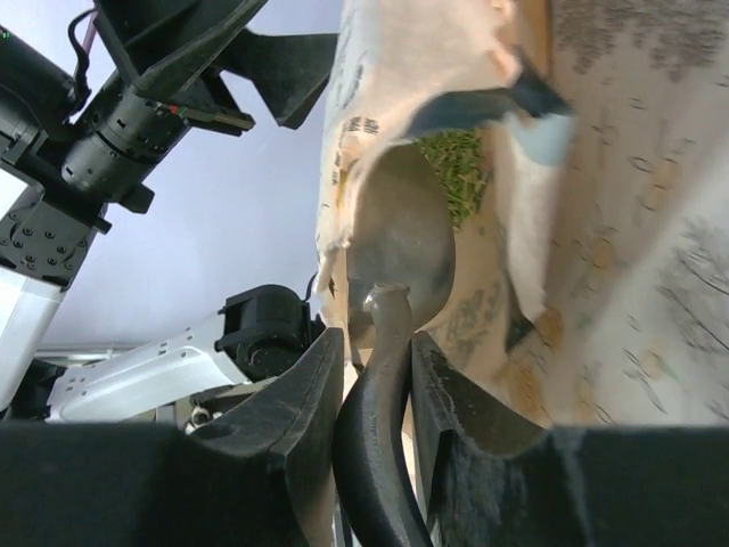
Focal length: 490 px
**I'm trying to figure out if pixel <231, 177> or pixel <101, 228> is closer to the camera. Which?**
pixel <101, 228>

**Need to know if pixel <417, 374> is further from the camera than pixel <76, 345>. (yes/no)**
no

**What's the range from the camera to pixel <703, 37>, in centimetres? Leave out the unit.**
13.2

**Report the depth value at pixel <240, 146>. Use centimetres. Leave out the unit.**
69.2

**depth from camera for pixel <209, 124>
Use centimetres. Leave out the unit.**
31.1

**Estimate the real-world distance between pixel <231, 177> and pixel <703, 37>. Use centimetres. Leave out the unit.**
65.0

